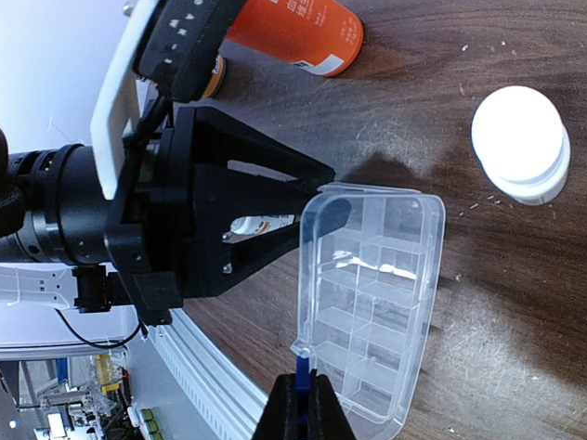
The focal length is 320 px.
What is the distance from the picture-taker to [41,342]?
56.8cm

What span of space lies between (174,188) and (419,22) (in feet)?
0.537

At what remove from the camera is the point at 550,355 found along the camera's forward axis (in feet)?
0.323

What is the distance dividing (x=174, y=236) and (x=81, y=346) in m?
0.793

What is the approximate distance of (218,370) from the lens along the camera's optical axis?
315 mm

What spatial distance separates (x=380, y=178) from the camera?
0.175 m

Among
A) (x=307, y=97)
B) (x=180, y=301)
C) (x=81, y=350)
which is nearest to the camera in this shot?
(x=180, y=301)

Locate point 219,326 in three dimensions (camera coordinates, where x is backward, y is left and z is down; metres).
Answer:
(-0.313, 0.078, 0.112)

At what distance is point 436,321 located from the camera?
0.145 metres

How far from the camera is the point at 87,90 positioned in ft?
1.837

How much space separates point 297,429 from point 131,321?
2.309ft

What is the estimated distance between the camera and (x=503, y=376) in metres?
0.114

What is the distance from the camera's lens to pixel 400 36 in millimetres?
161

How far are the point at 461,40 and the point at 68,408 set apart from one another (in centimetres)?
445.1

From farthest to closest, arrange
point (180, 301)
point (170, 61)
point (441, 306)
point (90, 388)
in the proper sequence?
1. point (90, 388)
2. point (441, 306)
3. point (180, 301)
4. point (170, 61)

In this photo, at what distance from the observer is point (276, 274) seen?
0.243m

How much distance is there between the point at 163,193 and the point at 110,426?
4.439 metres

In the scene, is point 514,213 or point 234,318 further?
point 234,318

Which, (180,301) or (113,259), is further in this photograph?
(180,301)

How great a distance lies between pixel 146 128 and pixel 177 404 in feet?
1.528

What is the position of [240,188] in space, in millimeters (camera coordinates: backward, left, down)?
(-117, 20, -12)

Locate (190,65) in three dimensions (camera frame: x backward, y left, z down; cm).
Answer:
(-8.3, 3.1, -4.6)

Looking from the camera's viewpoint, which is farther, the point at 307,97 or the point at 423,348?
the point at 307,97
